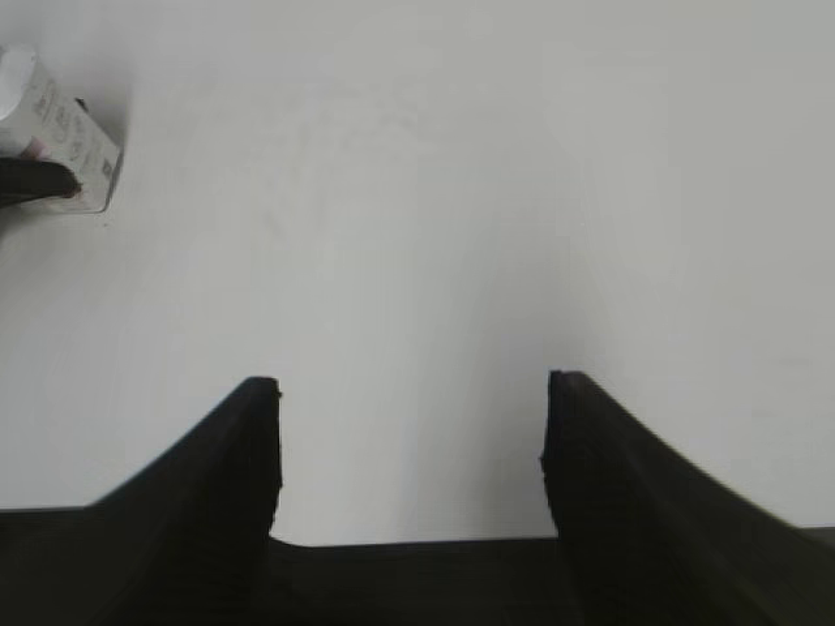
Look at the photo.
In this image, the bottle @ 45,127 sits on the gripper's left.
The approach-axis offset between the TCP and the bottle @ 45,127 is 28 cm.
